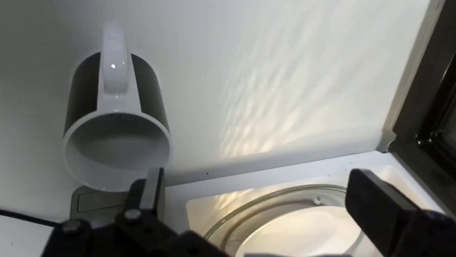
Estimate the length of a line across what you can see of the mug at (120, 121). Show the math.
Real size ≈ 12.4 cm
Endpoints: (110, 191), (130, 53)
Size in the image = √((130 - 110)² + (191 - 53)²) = 139 px
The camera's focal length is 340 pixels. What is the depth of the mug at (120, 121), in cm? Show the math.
Distance = focal length · real size / size in the image = 340 · 12.4 / 139 = 30.3 cm
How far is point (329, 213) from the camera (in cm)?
46.6
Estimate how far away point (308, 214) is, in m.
0.46
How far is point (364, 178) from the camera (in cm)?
14.7
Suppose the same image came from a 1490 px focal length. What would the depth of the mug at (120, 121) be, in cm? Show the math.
Distance = focal length · real size / size in the image = 1490 · 12.4 / 139 = 132.9 cm
